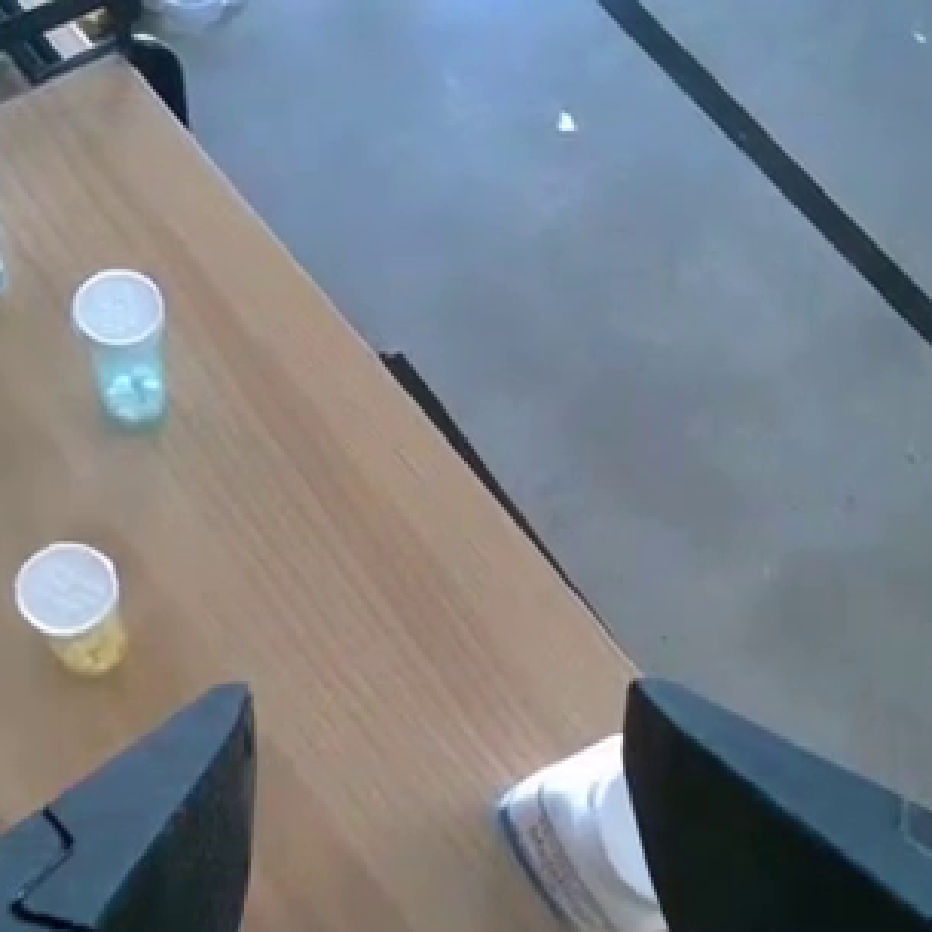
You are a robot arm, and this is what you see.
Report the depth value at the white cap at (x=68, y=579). Roughly 11 inches
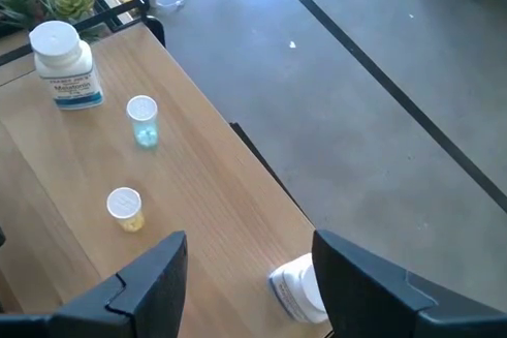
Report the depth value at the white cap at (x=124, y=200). Roughly 11 inches
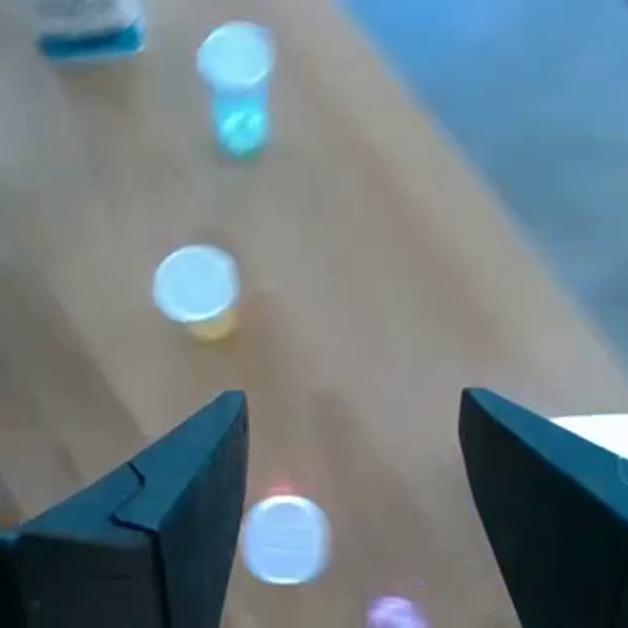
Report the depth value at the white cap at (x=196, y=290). Roughly 8 inches
